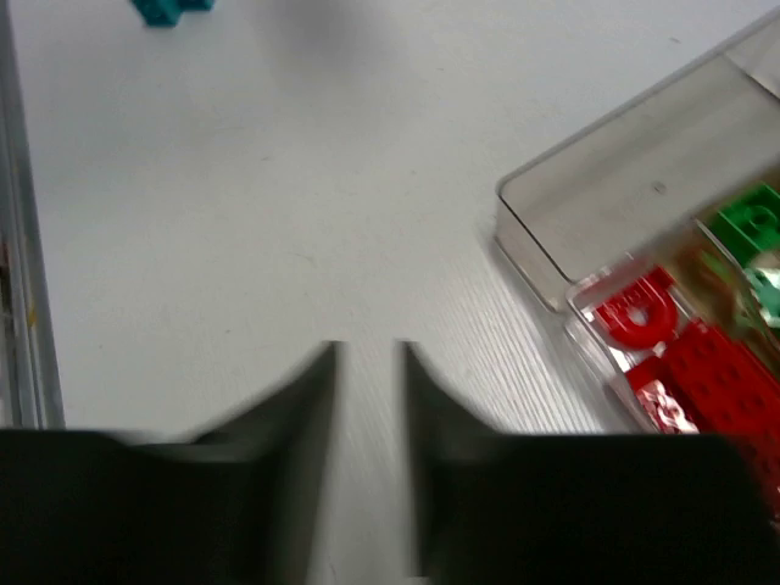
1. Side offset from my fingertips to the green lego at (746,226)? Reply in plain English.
The arm's lateral step to align the jaws with the green lego at (746,226) is 200 mm to the right.
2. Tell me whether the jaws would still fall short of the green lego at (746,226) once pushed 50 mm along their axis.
Yes.
